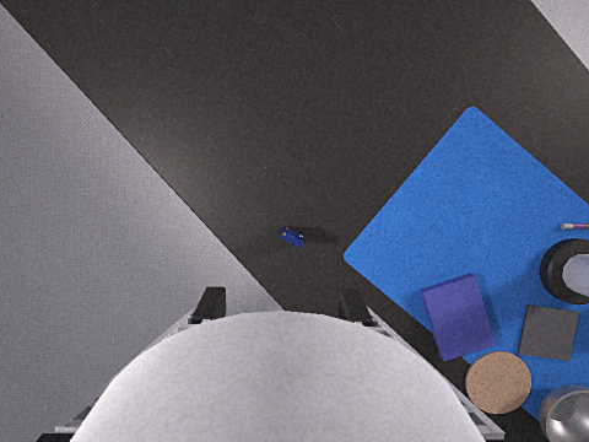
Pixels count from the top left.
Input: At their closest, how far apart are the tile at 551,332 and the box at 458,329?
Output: 1.6 inches
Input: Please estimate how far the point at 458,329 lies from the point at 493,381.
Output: 4.0 inches
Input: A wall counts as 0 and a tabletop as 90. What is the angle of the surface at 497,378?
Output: 90°
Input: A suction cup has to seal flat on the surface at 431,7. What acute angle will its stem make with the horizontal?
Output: 90°
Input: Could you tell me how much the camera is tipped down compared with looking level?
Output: 85°
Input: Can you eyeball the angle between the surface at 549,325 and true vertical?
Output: 90°
